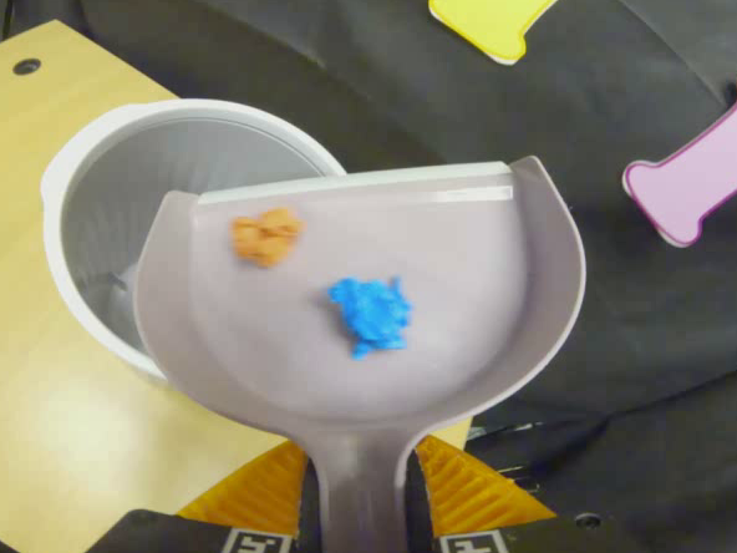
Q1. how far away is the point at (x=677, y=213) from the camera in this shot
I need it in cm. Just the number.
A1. 36.2

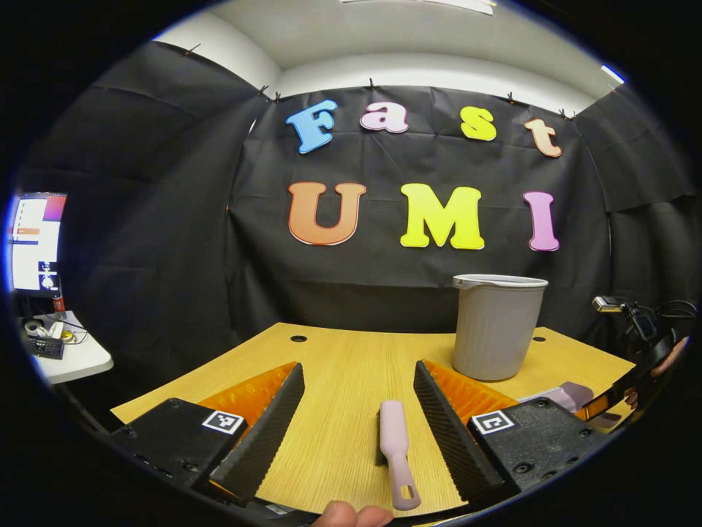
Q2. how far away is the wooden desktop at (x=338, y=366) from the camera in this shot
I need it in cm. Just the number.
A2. 45.2

